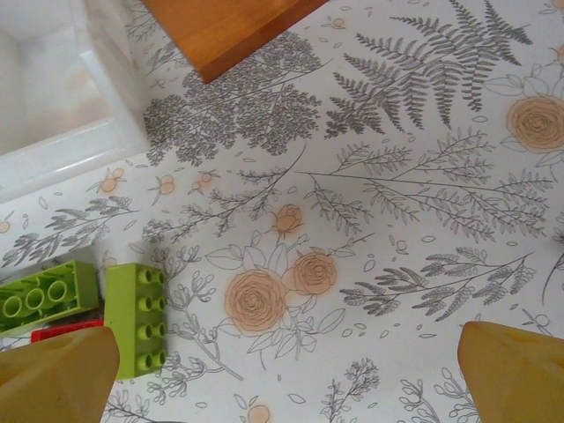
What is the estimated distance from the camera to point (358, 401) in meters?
0.192

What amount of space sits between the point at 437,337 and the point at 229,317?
0.124m

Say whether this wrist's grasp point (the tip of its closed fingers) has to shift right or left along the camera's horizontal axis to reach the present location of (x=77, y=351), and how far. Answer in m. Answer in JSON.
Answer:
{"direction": "left", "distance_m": 0.048}

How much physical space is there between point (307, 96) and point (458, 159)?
113mm

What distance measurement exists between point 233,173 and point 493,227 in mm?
171

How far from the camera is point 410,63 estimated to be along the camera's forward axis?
24.8 cm

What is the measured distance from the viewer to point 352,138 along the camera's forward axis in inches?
9.37

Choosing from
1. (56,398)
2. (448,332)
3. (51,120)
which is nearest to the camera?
(56,398)

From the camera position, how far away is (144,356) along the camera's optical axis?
0.192m

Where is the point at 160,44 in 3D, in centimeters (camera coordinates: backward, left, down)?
(-29.0, 10.5, -14.1)

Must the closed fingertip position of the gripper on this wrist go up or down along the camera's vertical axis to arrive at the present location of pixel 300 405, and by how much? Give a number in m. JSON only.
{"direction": "down", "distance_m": 0.076}

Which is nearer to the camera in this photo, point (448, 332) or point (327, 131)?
point (448, 332)

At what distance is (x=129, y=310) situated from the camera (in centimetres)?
19.5

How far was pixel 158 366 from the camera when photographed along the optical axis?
204mm

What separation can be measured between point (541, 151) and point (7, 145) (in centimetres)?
37.2

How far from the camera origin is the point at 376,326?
7.96 inches

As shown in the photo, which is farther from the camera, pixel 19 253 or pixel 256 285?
pixel 19 253

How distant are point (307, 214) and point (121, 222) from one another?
0.135 metres

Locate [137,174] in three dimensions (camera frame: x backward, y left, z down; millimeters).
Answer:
(-257, 110, -27)

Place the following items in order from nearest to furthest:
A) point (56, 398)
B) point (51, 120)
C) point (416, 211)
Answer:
1. point (56, 398)
2. point (416, 211)
3. point (51, 120)

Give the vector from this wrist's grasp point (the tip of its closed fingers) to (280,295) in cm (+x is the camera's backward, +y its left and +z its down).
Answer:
(-12.3, 0.4, 1.7)

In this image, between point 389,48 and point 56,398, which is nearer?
point 56,398

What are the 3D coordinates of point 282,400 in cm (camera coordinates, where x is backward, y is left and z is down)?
(-19.9, 0.1, 11.0)

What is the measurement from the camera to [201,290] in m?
0.225

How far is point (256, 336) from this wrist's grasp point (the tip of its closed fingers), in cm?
12.6

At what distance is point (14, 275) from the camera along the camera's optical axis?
249 millimetres

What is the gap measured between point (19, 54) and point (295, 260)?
1.012 ft
